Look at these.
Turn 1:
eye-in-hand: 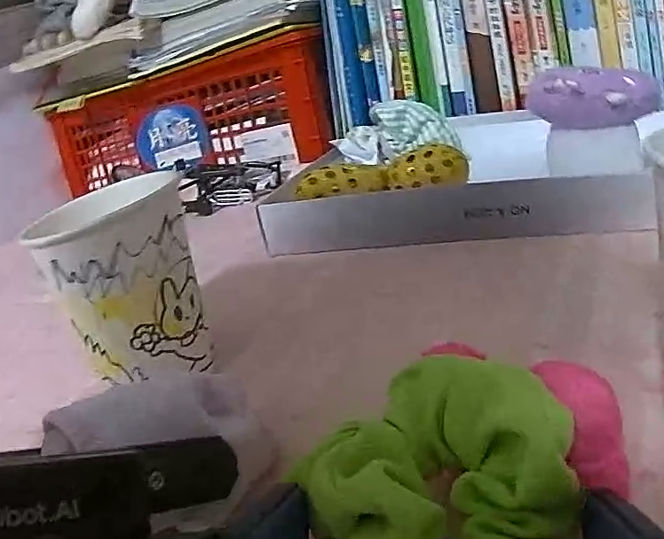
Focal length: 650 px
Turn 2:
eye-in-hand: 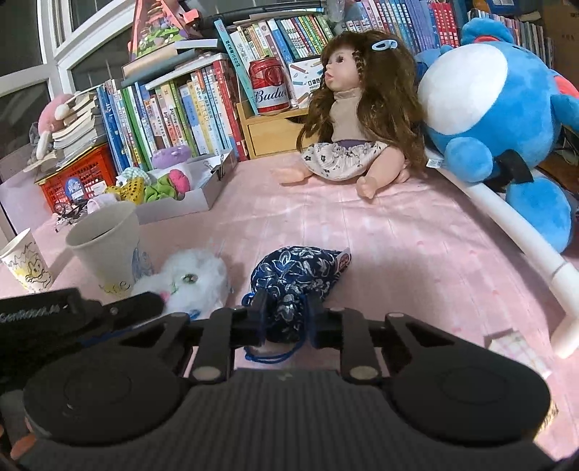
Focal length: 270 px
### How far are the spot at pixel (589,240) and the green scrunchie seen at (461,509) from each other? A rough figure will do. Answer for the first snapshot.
Taking depth into account, the spot at pixel (589,240) and the green scrunchie seen at (461,509) are 25 centimeters apart.

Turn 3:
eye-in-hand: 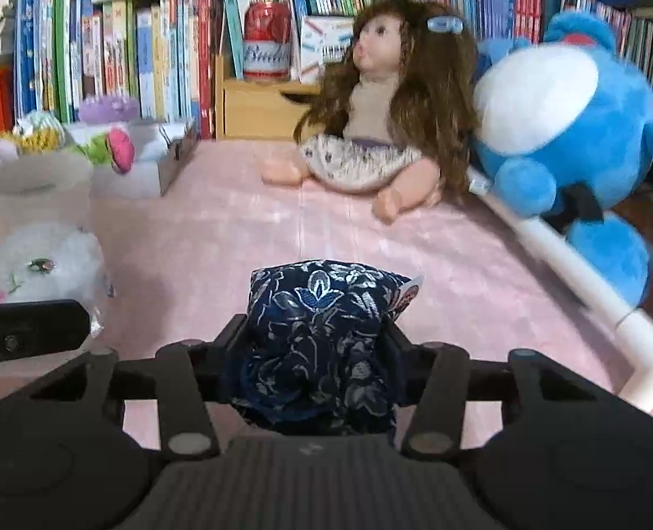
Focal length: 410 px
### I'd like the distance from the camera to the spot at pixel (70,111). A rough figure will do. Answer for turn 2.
The camera is separated from the spot at pixel (70,111) by 51 centimeters.

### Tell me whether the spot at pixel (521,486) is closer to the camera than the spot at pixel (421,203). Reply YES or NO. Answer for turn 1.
YES

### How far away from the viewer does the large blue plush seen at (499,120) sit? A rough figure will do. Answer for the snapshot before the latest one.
As far as I can tell, the large blue plush seen at (499,120) is 16 centimeters from the camera.

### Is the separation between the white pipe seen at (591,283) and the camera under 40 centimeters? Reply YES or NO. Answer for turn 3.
YES

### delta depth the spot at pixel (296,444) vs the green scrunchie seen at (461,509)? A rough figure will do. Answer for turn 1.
With the green scrunchie seen at (461,509) set to zero depth, the spot at pixel (296,444) sits at 11 centimeters.

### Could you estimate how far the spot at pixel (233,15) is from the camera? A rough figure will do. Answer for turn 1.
The spot at pixel (233,15) lies at roughly 61 centimeters from the camera.

